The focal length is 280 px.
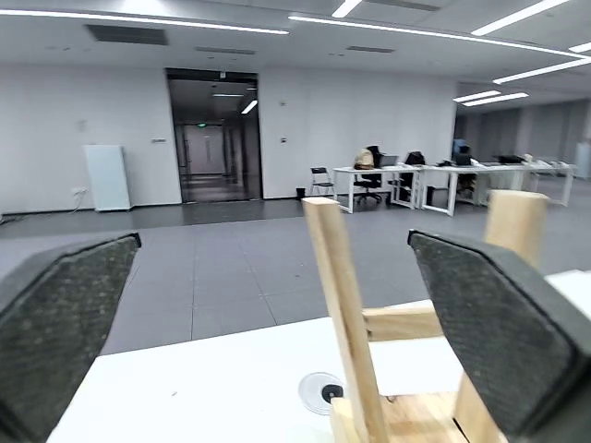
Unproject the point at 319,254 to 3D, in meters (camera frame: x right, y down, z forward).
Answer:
(0.022, 0.017, 0.216)

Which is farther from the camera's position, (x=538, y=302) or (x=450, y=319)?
(x=450, y=319)

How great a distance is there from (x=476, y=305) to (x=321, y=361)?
14.44 inches

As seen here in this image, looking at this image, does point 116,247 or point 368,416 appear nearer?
point 116,247

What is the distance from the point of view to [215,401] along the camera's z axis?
13.26 inches

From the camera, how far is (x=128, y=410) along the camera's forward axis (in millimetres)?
324

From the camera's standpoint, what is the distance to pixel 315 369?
38.3 centimetres

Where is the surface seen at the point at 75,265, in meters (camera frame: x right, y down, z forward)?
(-0.055, 0.009, 0.072)

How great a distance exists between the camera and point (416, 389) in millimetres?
362

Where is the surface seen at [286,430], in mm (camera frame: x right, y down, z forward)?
(-5, 215, 303)

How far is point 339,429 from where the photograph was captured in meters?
0.279

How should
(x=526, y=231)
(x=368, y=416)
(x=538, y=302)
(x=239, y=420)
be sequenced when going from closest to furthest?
(x=538, y=302)
(x=526, y=231)
(x=368, y=416)
(x=239, y=420)

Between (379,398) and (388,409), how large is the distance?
8.9 cm

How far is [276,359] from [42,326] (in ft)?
1.239

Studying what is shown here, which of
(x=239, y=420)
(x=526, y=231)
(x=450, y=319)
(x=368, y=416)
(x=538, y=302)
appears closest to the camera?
(x=538, y=302)

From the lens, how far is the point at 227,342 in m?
0.438

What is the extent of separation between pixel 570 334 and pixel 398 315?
192 mm

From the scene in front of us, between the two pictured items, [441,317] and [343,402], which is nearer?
[441,317]

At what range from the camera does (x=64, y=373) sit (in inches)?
2.78

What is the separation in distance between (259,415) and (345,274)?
0.224m

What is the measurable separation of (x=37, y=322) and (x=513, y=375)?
0.110 metres

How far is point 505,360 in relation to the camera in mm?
66

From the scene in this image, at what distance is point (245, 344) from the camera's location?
1.419 ft
